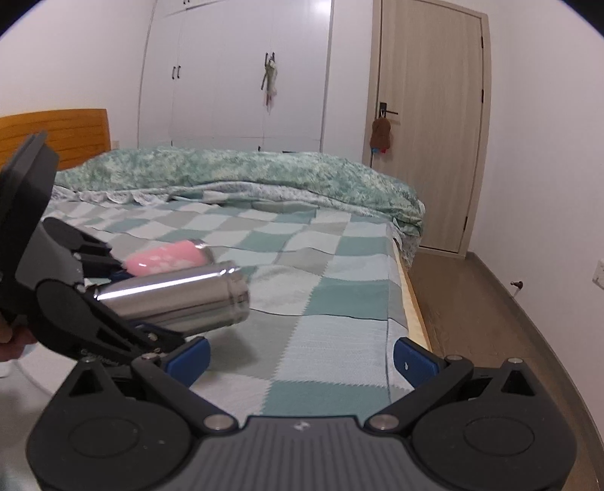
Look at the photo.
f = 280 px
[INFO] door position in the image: <431, 113>
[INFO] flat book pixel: no flat book in view
